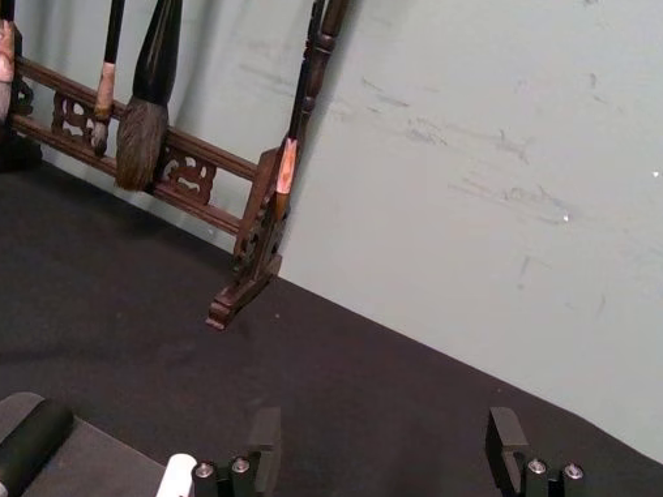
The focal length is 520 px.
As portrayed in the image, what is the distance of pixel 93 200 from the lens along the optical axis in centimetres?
46.7

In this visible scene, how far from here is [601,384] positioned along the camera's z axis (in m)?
0.383

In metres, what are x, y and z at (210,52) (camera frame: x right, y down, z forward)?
(-0.094, -0.153, 0.410)

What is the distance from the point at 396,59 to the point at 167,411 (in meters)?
0.274

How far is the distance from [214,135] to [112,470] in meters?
0.271

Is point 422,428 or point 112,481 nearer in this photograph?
point 112,481

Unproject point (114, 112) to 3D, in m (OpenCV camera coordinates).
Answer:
(-0.158, -0.099, 0.385)

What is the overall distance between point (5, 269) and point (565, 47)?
39.6 centimetres

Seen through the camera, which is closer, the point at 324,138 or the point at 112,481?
the point at 112,481

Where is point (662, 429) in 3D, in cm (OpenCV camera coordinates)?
(25.6, 14.1, 37.7)

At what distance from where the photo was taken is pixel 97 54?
1.476 ft

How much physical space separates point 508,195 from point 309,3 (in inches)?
7.81

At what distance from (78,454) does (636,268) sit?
363mm

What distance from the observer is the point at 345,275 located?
432 mm

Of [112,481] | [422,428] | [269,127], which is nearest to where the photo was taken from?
[112,481]

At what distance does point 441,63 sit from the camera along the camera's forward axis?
1.158 feet

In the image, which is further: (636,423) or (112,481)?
(636,423)

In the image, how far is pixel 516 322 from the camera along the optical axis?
393 millimetres

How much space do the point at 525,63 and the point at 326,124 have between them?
148 mm

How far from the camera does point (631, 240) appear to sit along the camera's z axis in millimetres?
345

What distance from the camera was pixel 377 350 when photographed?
0.401 metres

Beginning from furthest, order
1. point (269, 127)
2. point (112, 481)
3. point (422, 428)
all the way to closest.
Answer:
1. point (269, 127)
2. point (422, 428)
3. point (112, 481)

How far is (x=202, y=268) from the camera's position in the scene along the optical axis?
429mm
